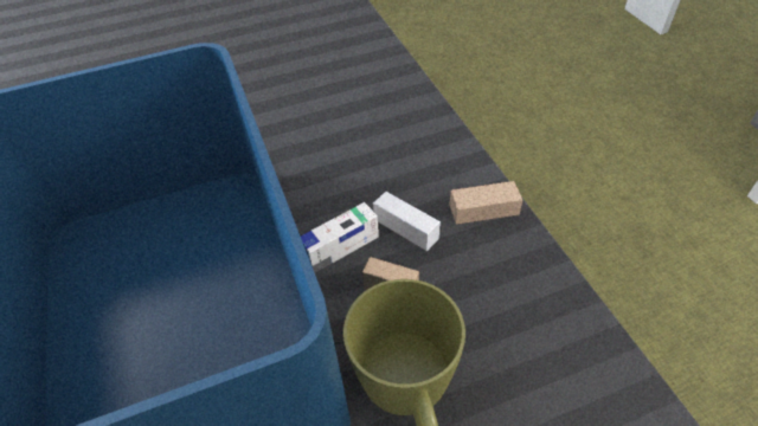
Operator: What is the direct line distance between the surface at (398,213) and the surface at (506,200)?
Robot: 12 cm.
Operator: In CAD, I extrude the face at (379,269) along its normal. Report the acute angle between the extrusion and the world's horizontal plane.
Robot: 89°.
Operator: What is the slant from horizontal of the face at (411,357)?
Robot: 0°.
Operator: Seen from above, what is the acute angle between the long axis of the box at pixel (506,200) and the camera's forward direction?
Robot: 84°.
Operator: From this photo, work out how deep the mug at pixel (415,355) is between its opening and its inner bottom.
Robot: 7 cm.
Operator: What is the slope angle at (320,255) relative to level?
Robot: 89°.
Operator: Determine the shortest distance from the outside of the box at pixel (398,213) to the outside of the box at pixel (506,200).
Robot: 3 cm.
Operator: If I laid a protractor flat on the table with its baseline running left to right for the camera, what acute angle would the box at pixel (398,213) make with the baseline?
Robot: 39°.
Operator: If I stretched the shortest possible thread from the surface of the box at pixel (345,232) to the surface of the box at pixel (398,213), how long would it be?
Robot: 1 cm.
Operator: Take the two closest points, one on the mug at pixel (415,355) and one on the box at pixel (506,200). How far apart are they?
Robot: 14 cm.
